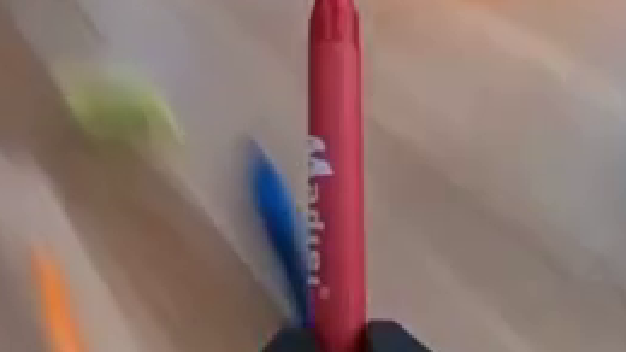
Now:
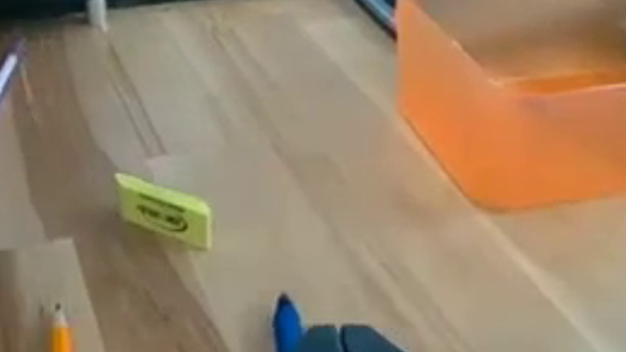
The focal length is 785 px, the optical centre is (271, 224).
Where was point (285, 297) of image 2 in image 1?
[255, 146]
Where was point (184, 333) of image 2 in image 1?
[168, 222]
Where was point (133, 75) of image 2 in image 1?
out of view
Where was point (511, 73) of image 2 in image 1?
out of view
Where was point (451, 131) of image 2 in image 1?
out of view
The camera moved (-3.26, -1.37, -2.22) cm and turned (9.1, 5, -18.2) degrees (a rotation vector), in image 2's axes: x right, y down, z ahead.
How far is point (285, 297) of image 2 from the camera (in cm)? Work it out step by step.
Match in image 1: (255, 146)
Lens distortion: small
With the camera's turn undone = (255, 146) rotated by (-9.1, -5, 18.2) degrees = (193, 257)
Shift in x = 193 - 285 = -92 px
Pixels from centre = 193 - 271 = -78 px
Depth = (focal length * move right - pixels from centre * move ahead) / shift = (785 * (-3.26) - (-78) * (-2.22)) / (-92) = (-2559.1 - 173.16) / (-92) = -2732.26 / (-92) = 29.7 cm
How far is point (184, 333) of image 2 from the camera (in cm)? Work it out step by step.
Match in image 1: (168, 222)
Lens distortion: small
With the camera's turn undone = (168, 222) rotated by (-9.1, -5, 18.2) degrees = (83, 302)
Shift in x = 83 - 184 = -101 px
Pixels from centre = 83 - 271 = -188 px
Depth = (focal length * move right - pixels from centre * move ahead) / shift = (785 * (-3.26) - (-188) * (-2.22)) / (-101) = (-2559.1 - 417.36) / (-101) = -2976.46 / (-101) = 29.5 cm
